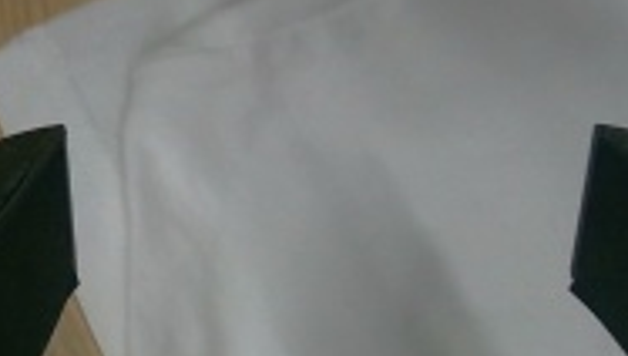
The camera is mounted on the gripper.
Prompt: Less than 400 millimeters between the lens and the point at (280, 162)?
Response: yes

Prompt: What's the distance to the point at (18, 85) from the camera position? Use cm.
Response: 17.1 centimeters

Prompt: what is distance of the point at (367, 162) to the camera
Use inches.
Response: 6.6 inches

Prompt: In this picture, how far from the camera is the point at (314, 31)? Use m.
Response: 0.177 meters

